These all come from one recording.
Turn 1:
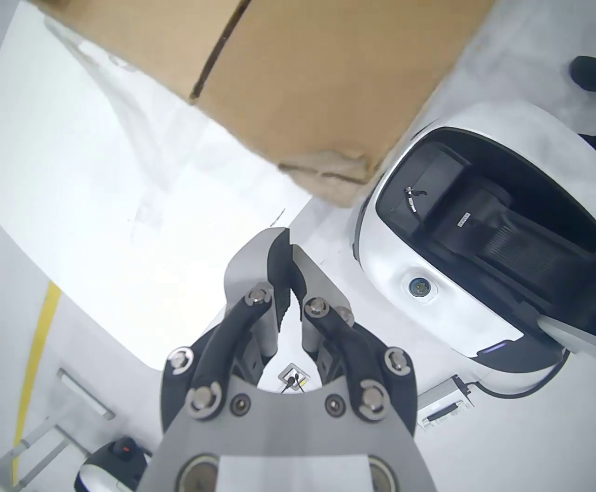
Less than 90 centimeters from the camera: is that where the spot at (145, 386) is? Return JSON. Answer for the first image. {"estimate": false}
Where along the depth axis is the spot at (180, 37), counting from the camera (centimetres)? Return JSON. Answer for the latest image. {"estimate_cm": 11.2}
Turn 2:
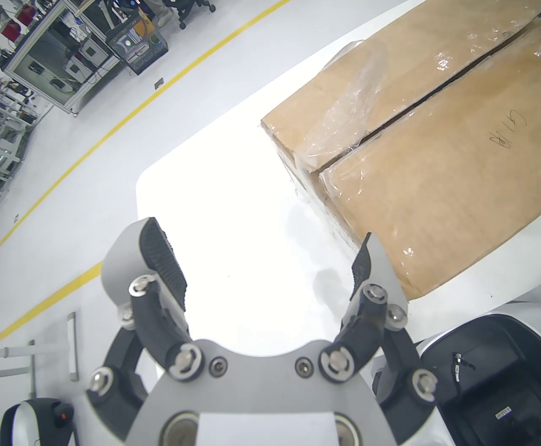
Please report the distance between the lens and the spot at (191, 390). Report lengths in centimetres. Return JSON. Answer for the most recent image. {"estimate_cm": 5.3}
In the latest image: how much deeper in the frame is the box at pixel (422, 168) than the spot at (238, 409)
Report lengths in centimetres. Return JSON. {"estimate_cm": 10.4}
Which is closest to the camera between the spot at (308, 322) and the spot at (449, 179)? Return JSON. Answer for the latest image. {"estimate": "spot at (449, 179)"}
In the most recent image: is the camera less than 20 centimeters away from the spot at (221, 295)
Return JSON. {"estimate": false}
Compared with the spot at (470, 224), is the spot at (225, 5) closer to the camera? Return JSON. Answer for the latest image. {"estimate": false}
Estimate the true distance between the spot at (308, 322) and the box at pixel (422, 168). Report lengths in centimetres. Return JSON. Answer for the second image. {"estimate_cm": 25.5}
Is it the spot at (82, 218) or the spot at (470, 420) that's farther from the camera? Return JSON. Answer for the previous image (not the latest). {"estimate": "spot at (470, 420)"}
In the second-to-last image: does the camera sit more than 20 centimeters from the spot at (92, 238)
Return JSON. {"estimate": true}
